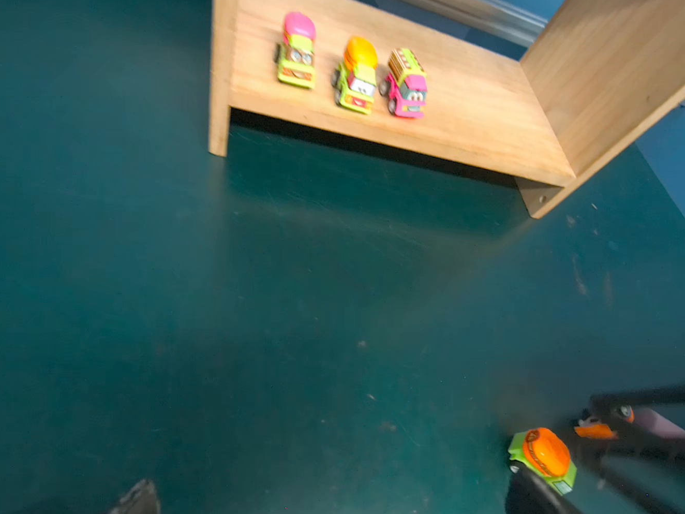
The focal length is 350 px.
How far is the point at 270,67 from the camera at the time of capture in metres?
0.299

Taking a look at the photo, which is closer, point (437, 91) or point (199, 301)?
point (199, 301)

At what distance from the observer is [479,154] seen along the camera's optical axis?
1.165 ft

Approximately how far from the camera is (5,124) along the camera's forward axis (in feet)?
0.847

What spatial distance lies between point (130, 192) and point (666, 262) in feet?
2.218

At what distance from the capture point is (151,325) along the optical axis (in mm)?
223

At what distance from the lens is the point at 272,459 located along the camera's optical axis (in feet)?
0.685

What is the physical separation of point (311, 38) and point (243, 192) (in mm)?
126

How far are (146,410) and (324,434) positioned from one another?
11.3 cm

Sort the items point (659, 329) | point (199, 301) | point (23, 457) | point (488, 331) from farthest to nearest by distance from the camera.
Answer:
point (659, 329)
point (488, 331)
point (199, 301)
point (23, 457)

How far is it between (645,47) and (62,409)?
546 millimetres

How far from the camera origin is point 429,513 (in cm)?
22.6

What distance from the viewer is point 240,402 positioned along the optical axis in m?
0.219

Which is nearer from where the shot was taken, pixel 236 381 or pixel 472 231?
pixel 236 381

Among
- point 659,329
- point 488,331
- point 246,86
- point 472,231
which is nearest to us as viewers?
point 246,86

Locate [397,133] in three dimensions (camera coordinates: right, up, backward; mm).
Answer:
(49, 101, -322)

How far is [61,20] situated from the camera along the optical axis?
0.330 m

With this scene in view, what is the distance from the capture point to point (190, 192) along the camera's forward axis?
285 millimetres

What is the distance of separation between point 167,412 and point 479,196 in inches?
15.19

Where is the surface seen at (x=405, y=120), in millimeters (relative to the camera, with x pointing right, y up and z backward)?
(57, 114, -331)

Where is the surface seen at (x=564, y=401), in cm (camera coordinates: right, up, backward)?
(20.5, -12.5, -31.8)

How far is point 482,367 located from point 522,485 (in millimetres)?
238
